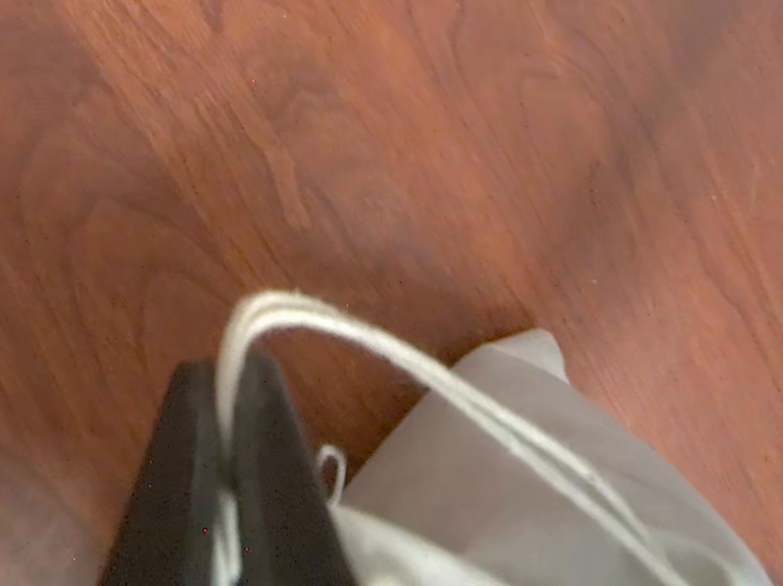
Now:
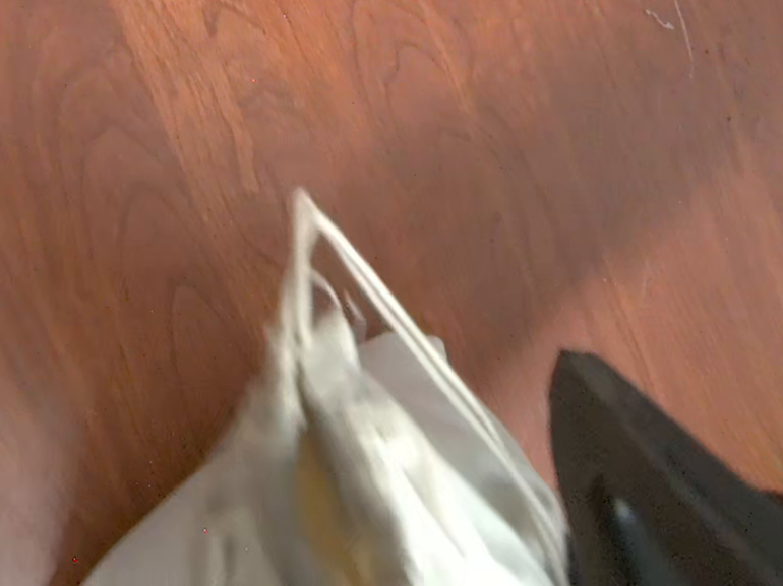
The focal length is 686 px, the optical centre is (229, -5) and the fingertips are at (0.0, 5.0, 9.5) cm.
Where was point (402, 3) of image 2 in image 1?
out of view
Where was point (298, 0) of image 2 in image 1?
out of view
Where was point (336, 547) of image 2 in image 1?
out of view
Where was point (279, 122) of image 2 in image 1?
[323, 125]
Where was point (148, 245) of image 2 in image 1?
[176, 336]
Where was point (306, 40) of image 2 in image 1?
[344, 4]
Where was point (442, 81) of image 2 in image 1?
[519, 12]
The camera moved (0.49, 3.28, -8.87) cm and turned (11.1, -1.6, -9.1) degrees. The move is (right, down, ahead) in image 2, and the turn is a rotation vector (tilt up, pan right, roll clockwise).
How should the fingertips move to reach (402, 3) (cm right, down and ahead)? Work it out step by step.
In image 1: out of view, so can't triangulate
Depth by eye ~ 33.1 cm
Right of the camera = (x - centre x) * depth / focal length = (402 - 229) * 33.1 / 686 = 8.3 cm
Down from the camera = (y - centre y) * depth / focal length = (3 - (-5)) * 33.1 / 686 = 0.4 cm
From the fingertips = (right, down, depth) - fingertips = (8.3, 0.4, 33.1) - (0.0, 5.0, 9.5) = (8.3, -4.6, 23.6) cm
Is that point where the fingertips would close? no
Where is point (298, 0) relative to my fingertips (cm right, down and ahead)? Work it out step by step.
In image 1: out of view, so can't triangulate
Depth by eye ~ 30.5 cm
Right of the camera = (x - centre x) * depth / focal length = (298 - 229) * 30.5 / 686 = 3.1 cm
Down from the camera = (y - centre y) * depth / focal length = (0 - (-5)) * 30.5 / 686 = 0.2 cm
From the fingertips = (right, down, depth) - fingertips = (3.1, 0.2, 30.5) - (0.0, 5.0, 9.5) = (3.1, -4.8, 21.0) cm
Is that point where the fingertips would close? no
